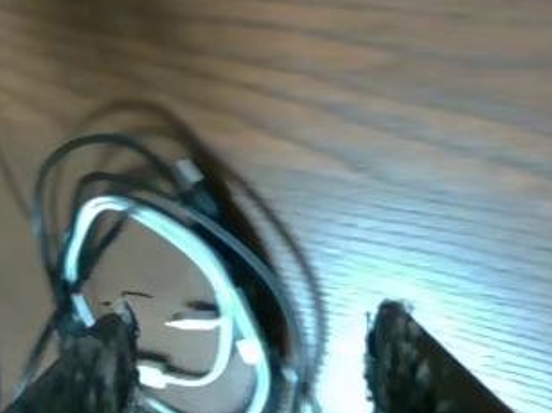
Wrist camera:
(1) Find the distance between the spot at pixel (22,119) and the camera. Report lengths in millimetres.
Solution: The spot at pixel (22,119) sits about 331 millimetres away.
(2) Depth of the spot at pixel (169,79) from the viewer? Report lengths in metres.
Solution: Roughly 0.281 metres.
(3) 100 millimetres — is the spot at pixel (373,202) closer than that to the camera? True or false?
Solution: false
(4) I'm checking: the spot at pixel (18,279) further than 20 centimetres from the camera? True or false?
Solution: true
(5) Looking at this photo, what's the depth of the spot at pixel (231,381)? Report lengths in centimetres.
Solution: Around 30.4 centimetres.
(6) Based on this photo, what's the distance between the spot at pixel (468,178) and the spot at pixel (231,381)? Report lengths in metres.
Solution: The distance is about 0.157 metres.
